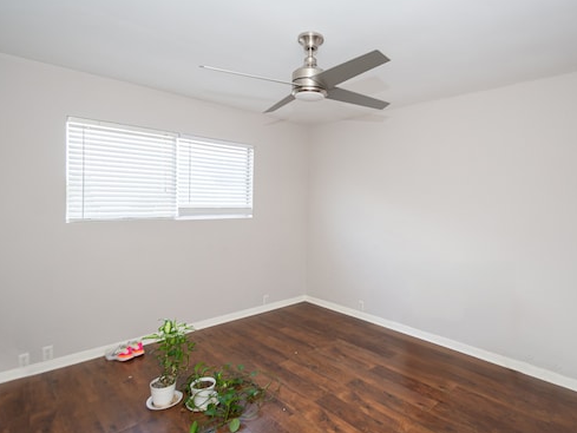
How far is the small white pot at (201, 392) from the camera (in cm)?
234.6
